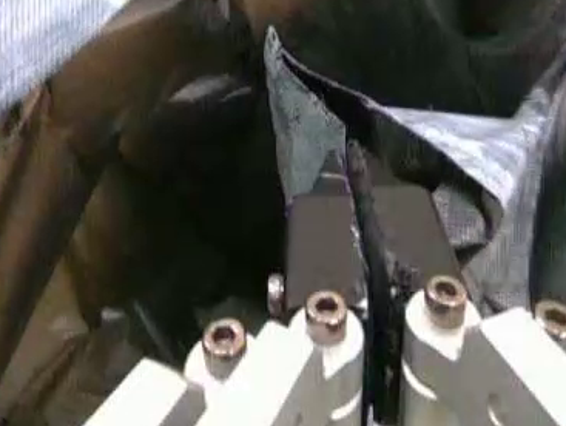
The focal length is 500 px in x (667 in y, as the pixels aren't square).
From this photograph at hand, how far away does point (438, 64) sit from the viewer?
0.774ft

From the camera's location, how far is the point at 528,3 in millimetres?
215

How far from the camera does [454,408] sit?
8.4 centimetres

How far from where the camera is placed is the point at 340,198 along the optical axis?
0.382 ft

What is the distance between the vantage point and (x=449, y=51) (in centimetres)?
23.2

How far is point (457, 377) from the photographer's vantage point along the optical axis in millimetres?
82
